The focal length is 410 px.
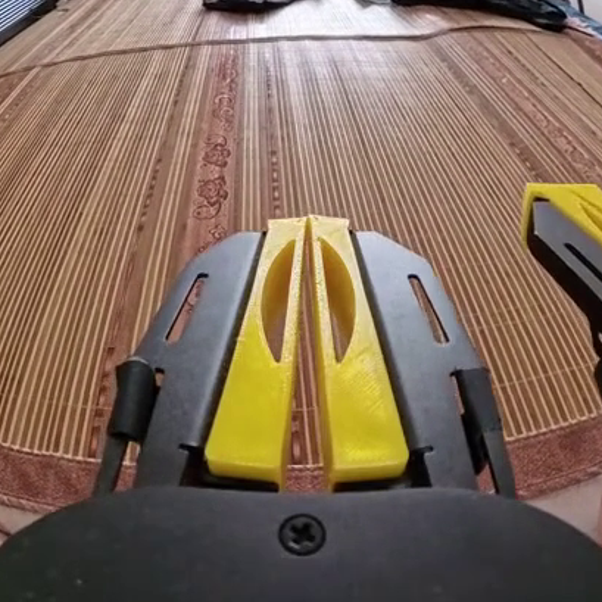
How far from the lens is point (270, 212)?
903mm

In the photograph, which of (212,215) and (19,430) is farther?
(212,215)

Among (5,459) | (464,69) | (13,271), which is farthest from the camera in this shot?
(464,69)

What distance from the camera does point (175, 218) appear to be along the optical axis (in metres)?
0.903

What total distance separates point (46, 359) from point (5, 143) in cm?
90.7

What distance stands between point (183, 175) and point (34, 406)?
2.099 feet

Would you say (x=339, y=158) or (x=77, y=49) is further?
(x=77, y=49)

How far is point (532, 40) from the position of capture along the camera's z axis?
1.409 m

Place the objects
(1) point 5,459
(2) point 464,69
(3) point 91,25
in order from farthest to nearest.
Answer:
(3) point 91,25, (2) point 464,69, (1) point 5,459

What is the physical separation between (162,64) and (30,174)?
72.1 centimetres

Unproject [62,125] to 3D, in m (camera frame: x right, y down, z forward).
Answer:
(-0.796, -0.546, 1.150)

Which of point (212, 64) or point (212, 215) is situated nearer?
point (212, 215)

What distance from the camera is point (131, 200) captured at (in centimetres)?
93.9

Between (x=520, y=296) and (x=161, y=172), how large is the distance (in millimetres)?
889

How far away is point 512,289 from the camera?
76.1cm

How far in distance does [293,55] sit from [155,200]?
0.894 meters

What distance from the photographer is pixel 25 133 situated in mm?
1133

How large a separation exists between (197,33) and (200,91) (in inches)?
24.85

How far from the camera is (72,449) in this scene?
601 mm

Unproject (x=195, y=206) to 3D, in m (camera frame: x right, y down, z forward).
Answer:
(-0.246, -0.213, 0.920)

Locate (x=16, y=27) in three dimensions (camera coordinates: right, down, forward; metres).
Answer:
(-2.067, -1.840, 2.096)

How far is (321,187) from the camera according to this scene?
0.948 m

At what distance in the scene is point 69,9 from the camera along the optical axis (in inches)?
83.59
